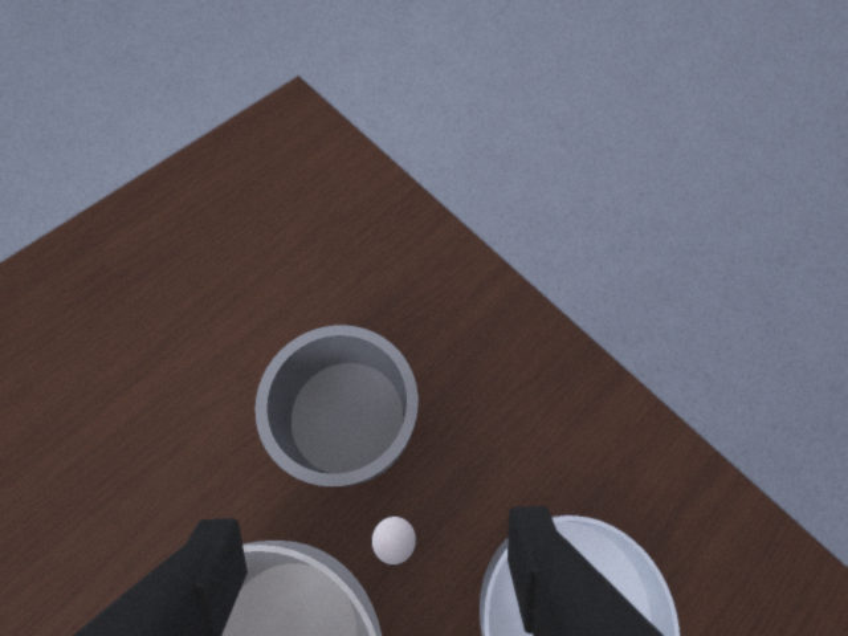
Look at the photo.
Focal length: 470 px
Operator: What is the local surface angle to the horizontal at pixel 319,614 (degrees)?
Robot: Approx. 0 degrees
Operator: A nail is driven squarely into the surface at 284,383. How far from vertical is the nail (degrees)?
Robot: Approx. 89 degrees
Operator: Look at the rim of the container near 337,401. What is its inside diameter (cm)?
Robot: Approx. 6 cm
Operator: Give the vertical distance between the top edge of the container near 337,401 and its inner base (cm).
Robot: Approx. 4 cm
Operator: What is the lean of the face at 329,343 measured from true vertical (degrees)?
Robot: Approx. 1 degree
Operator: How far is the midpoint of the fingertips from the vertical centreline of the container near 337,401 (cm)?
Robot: Approx. 5 cm
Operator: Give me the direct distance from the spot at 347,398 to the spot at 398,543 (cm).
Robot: Approx. 7 cm
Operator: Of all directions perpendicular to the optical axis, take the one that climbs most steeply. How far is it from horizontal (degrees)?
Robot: Approx. 21 degrees
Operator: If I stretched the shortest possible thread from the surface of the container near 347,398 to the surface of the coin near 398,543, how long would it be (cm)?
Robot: Approx. 2 cm
